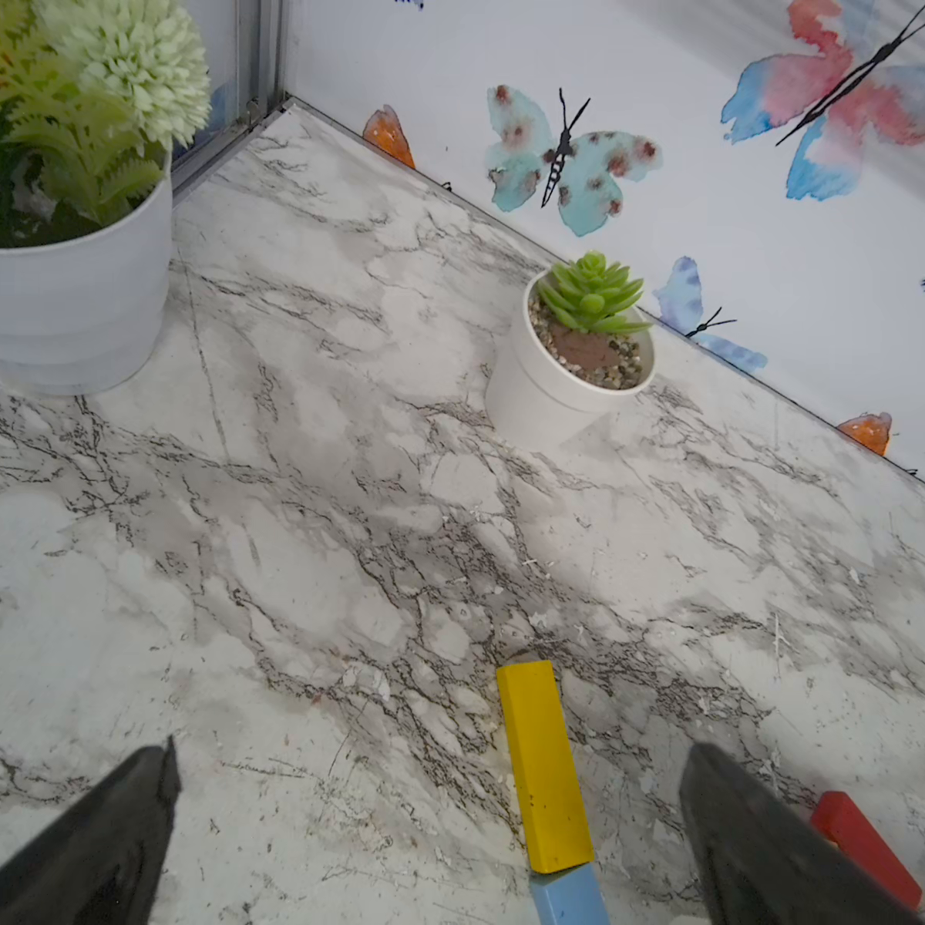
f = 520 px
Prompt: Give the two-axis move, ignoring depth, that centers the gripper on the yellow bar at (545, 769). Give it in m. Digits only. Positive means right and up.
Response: [0.066, -0.163]

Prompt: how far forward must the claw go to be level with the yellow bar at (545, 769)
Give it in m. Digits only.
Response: 0.112

